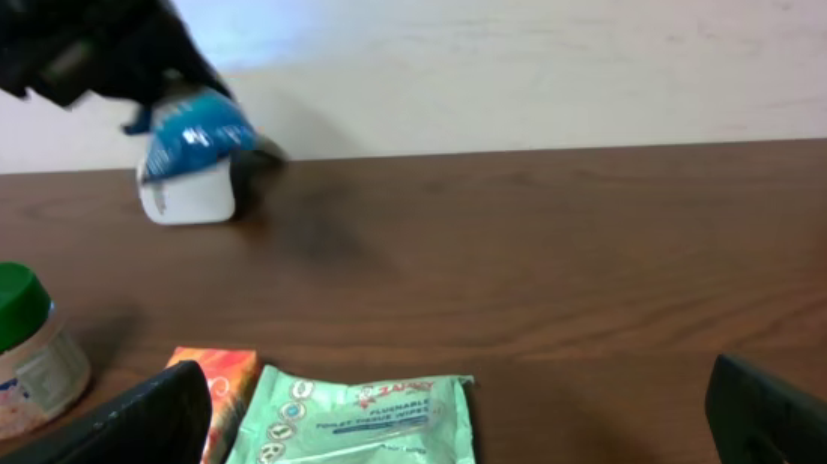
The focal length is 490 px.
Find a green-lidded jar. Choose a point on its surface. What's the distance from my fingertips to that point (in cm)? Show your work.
Where the fingertips would meet: pixel (451, 405), depth ≈ 9.5 cm
Green-lidded jar: pixel (30, 361), depth ≈ 26.4 cm
Ahead = object depth - fingertip depth = 26.4 - 9.5 = 16.9 cm
Right of the fingertips ≈ -23.1 cm
Down from the fingertips ≈ 3.9 cm
Straight-line distance = sqrt(ahead^2 + right^2 + down^2) = sqrt(16.9^2 + (-23.1)^2 + 3.9^2) = 28.9 cm
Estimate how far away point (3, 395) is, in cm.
26.0
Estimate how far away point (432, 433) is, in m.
0.238
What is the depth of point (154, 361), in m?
0.324
